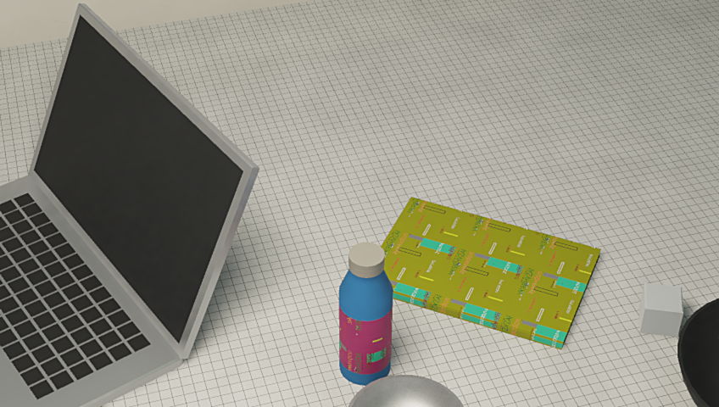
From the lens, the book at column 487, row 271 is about 1181 mm away.
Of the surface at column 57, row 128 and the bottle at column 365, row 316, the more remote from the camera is the surface at column 57, row 128.
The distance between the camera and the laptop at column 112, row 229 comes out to 1168 mm.
